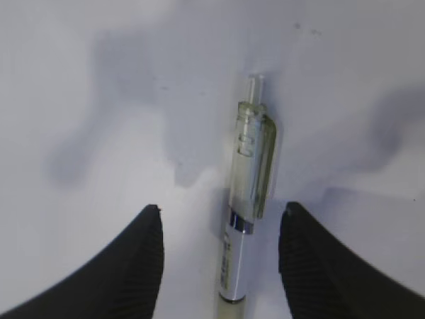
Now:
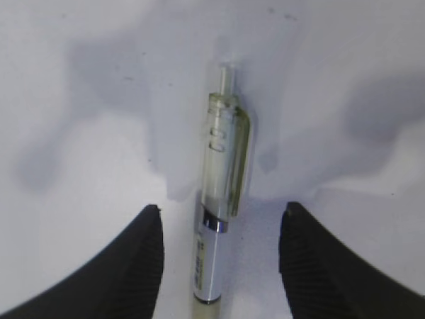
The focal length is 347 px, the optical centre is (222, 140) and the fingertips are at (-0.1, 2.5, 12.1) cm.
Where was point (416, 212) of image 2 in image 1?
out of view
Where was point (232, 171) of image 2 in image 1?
[259, 174]
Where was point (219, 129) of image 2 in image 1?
[248, 135]
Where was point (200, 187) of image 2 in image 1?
[228, 190]
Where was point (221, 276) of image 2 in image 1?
[246, 276]
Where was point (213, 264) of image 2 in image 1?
[239, 264]
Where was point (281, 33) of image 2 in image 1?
[306, 46]
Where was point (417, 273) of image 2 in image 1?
out of view
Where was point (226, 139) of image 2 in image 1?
[254, 144]
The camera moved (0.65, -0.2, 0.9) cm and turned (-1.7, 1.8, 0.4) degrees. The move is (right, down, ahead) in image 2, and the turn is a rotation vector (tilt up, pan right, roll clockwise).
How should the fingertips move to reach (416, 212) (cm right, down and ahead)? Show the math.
Same point in image 1: out of view, so can't triangulate
Depth ≈ 14.0 cm
Right of the camera = (x - centre x) * depth / focal length = (416 - 222) * 14.0 / 347 = 7.8 cm
Down from the camera = (y - centre y) * depth / focal length = (212 - 140) * 14.0 / 347 = 2.9 cm
From the fingertips = (right, down, depth) - fingertips = (7.8, 2.9, 14.0) - (-0.1, 2.5, 12.1) = (7.9, 0.4, 1.9) cm
Between the fingers? no
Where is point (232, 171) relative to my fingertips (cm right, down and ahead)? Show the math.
Same point in image 1: (259, 174)
Lens distortion: small
Without the rotation = (259, 174) rotated by (1.7, -1.8, -0.4) degrees = (248, 163)
Disparity in x = 248 - 232 = 16 px
Pixels from centre = 248 - 222 = 26 px
Depth = (focal length * move right - pixels from centre * move ahead) / disparity = (347 * 0.65 - 26 * 0.9) / 16 = (225.55 - 23.4) / 16 = 202.15 / 16 = 12.6 cm
Right of the camera = (x - centre x) * depth / focal length = (232 - 222) * 12.6 / 347 = 0.4 cm
Down from the camera = (y - centre y) * depth / focal length = (171 - 140) * 12.6 / 347 = 1.1 cm
From the fingertips = (right, down, depth) - fingertips = (0.4, 1.1, 12.6) - (-0.1, 2.5, 12.1) = (0.5, -1.4, 0.5) cm
Between the fingers? maybe
